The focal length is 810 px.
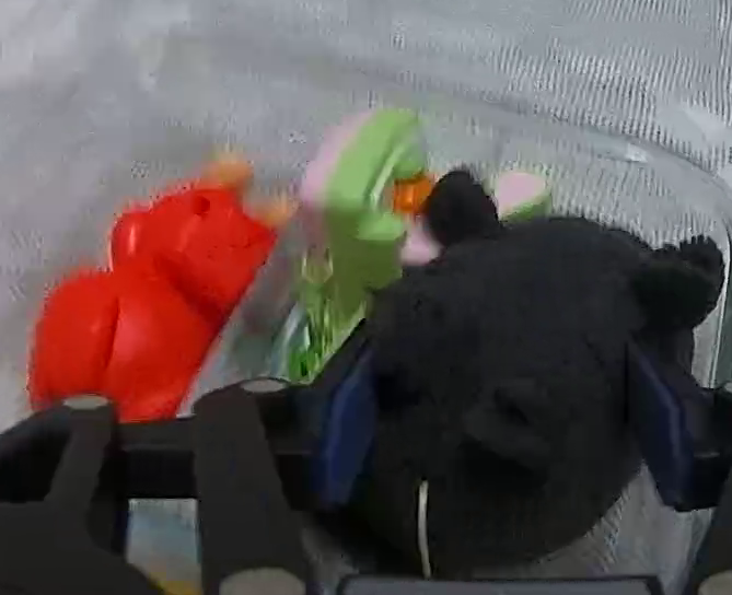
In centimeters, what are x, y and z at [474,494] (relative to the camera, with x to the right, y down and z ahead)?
(1.6, 3.1, 12.4)

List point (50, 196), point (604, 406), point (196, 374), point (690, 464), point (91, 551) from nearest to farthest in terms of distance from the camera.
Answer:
point (91, 551), point (690, 464), point (604, 406), point (196, 374), point (50, 196)

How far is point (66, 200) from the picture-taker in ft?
0.85

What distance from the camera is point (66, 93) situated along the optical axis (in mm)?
291

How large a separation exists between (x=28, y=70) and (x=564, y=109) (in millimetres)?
211

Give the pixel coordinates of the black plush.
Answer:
[522,366]

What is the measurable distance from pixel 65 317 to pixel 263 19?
17.7 cm

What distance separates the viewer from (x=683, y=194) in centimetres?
25.9

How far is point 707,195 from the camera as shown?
0.26 metres

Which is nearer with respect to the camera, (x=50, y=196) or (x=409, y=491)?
(x=409, y=491)

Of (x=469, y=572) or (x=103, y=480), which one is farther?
(x=469, y=572)

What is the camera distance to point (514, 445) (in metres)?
0.12

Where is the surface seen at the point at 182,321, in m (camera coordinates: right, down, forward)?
(-0.043, 0.006, 0.189)

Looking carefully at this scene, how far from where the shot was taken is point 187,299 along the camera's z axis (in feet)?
0.64

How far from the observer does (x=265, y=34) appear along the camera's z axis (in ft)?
1.02

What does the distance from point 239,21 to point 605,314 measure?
0.23m

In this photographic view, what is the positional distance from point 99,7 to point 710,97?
25.8 cm

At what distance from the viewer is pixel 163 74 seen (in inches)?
11.68
